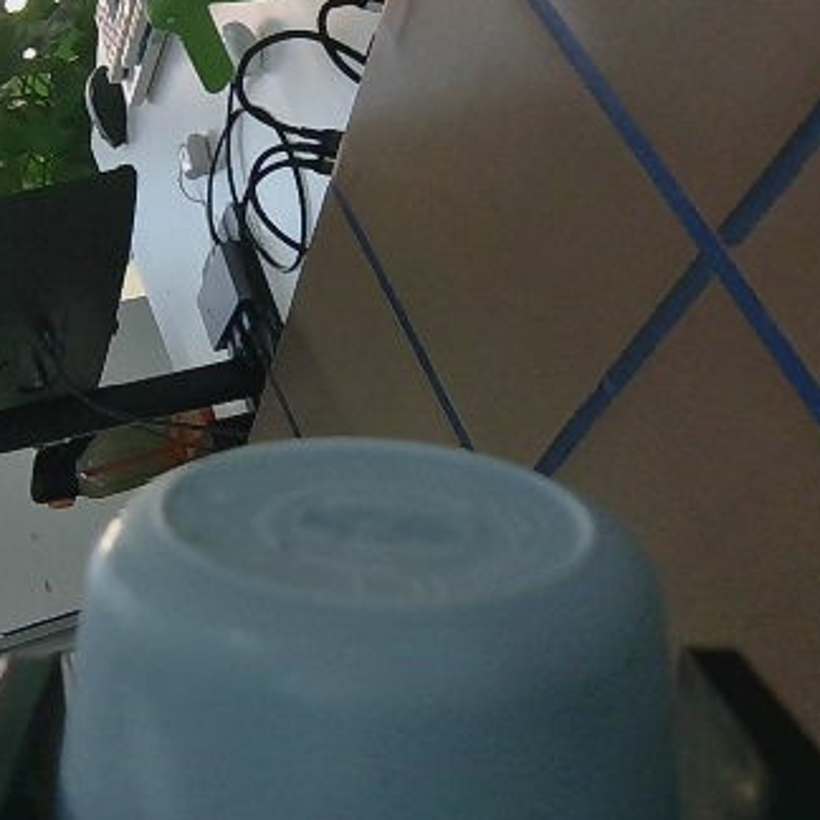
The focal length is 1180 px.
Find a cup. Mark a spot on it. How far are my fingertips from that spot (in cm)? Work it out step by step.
Where the fingertips would meet: pixel (362, 692), depth ≈ 16.0 cm
Cup: pixel (380, 659), depth ≈ 12.1 cm
Ahead = object depth - fingertip depth = 12.1 - 16.0 = -3.9 cm
Right of the fingertips ≈ -0.1 cm
Down from the fingertips ≈ -1.7 cm
Straight-line distance = sqrt(ahead^2 + right^2 + down^2) = sqrt((-3.9)^2 + (-0.1)^2 + (-1.7)^2) = 4.3 cm
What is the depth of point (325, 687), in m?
0.120
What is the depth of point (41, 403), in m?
1.101
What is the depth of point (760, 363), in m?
0.420
